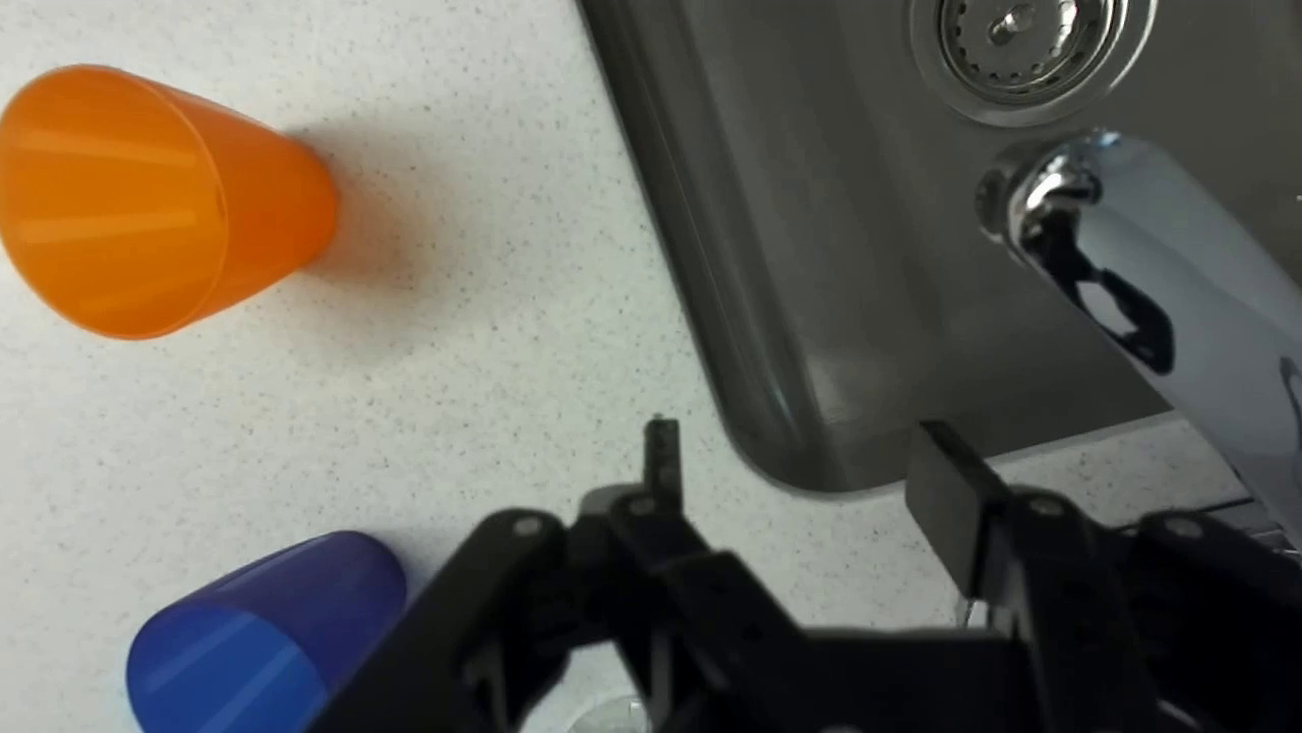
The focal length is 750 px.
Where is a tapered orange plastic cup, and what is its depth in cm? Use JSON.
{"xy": [193, 204], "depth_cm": 28.9}
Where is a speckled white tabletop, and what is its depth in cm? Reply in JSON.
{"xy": [509, 336], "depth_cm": 29.6}
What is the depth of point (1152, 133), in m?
0.38
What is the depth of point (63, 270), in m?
0.24
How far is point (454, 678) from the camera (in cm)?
8.6
